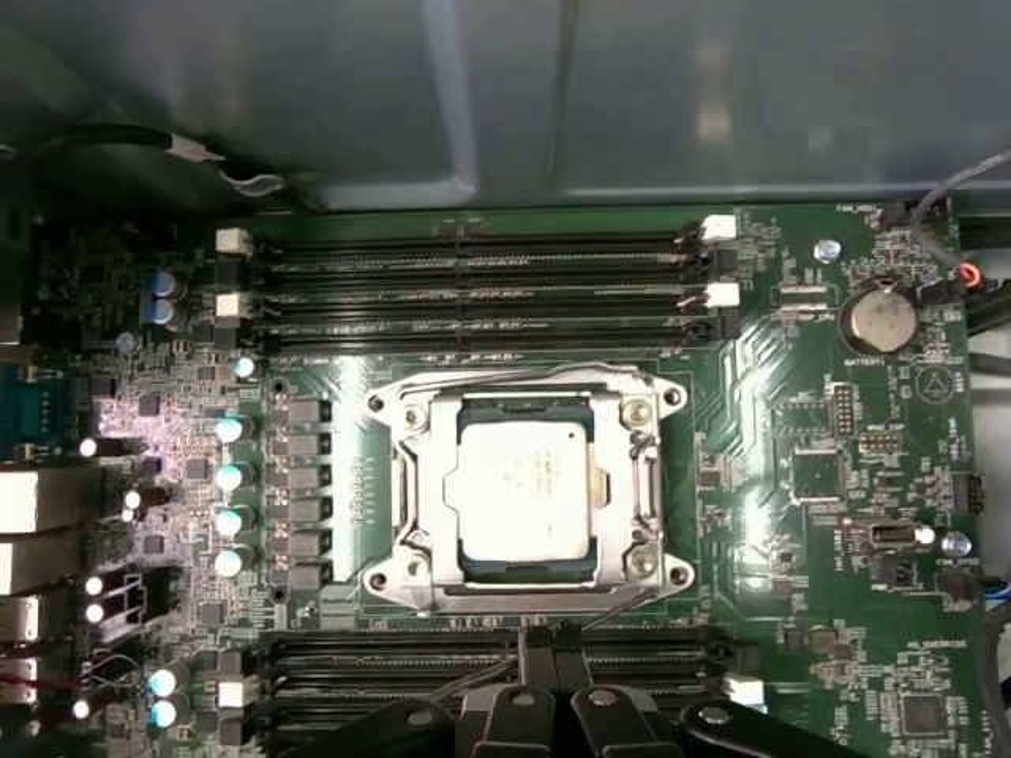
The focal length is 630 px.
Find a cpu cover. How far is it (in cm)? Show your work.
Pixel: (640, 458)
Edge pixels: (520, 371), (520, 615)
Apparent size = 615 - 371 = 244 px
Physical size ≈ 7.6 cm
Depth = focal length · physical size / apparent size = 630 · 7.6 / 244 = 19.6 cm
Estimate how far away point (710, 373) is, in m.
0.200
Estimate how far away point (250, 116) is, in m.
0.154
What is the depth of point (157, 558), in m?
0.199
